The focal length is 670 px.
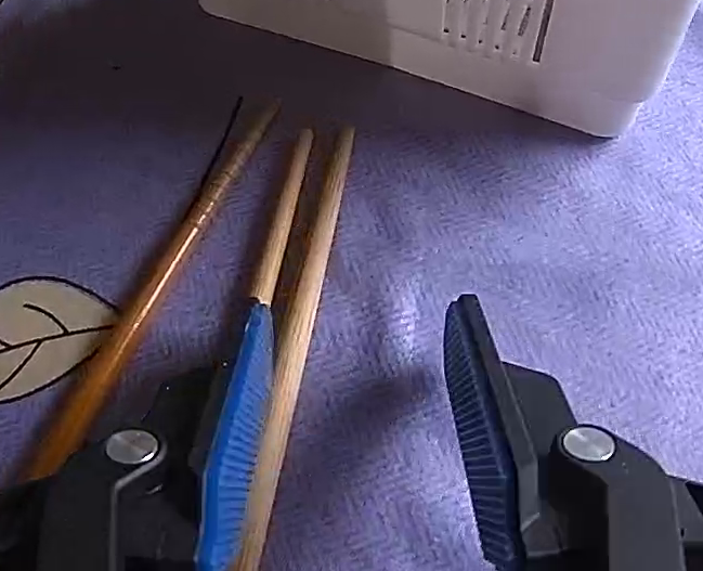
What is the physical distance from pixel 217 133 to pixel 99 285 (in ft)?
0.163

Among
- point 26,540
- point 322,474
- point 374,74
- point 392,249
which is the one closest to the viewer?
point 26,540

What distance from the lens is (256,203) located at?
0.157m

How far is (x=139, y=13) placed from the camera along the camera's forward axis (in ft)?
0.617

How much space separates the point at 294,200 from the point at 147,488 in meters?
0.091

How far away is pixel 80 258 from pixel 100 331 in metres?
0.020

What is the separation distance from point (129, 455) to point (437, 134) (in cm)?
11.5

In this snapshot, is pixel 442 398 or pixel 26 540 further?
pixel 442 398

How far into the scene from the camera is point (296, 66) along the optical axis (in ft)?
0.576

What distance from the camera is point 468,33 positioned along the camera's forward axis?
5.81 inches

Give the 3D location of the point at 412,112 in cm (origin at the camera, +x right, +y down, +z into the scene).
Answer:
(1.6, -4.4, 16.7)

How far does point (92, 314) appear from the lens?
14.4 centimetres

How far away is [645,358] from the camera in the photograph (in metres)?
0.136

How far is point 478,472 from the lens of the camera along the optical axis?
0.306ft

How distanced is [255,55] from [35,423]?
114 mm

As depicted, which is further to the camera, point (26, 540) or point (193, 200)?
point (193, 200)

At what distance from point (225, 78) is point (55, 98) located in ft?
0.169

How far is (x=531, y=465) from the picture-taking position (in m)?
0.081

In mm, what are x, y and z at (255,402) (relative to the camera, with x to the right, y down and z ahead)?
(-16, 20, 109)

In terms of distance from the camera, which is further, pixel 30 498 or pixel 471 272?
pixel 471 272

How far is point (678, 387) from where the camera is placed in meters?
0.133

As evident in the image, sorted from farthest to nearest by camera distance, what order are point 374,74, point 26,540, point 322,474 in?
point 374,74 → point 322,474 → point 26,540

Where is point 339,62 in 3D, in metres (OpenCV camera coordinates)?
(-0.003, -0.061, 0.176)
